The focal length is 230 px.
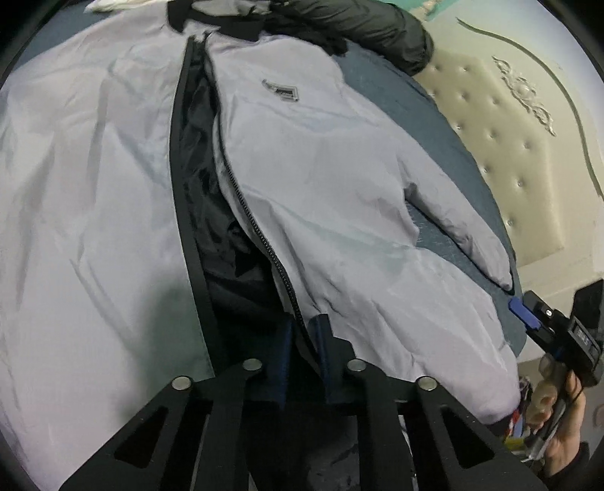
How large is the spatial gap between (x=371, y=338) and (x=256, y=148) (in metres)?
0.14

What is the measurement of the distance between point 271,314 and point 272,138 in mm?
115

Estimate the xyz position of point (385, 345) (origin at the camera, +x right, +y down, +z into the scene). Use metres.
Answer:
(0.048, 0.051, 0.124)

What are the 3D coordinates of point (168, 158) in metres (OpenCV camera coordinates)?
(-0.082, -0.060, 0.115)

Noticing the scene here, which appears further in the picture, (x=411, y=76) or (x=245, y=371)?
(x=411, y=76)

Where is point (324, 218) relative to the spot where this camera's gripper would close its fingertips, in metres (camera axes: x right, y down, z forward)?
(0.013, -0.060, 0.015)

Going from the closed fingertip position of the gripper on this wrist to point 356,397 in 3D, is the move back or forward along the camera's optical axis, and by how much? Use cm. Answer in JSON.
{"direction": "back", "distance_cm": 6.6}

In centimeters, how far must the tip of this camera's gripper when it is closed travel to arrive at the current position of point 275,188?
7.8

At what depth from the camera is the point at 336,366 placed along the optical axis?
0.256ft

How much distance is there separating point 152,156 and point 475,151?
33.45 inches

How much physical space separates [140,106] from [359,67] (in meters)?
0.58

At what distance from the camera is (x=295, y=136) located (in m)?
0.16

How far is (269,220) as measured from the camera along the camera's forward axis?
123mm

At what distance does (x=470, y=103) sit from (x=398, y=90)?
0.952ft

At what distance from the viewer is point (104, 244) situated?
0.08 meters

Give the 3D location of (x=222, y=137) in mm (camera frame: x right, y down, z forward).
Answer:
(-50, -75, 125)

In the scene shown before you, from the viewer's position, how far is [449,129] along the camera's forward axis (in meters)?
0.57

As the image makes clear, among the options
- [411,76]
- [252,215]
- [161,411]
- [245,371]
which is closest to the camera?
[161,411]

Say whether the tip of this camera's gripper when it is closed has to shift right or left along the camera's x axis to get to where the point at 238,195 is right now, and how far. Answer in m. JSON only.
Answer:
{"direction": "left", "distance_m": 0.034}

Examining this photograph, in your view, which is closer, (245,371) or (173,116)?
(245,371)

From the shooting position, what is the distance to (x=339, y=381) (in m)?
0.07

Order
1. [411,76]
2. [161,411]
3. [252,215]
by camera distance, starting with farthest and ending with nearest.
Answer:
1. [411,76]
2. [252,215]
3. [161,411]

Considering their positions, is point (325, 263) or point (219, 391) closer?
point (219, 391)

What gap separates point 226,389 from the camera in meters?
0.06

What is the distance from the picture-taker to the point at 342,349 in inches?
3.47

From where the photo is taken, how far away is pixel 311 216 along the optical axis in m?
0.14
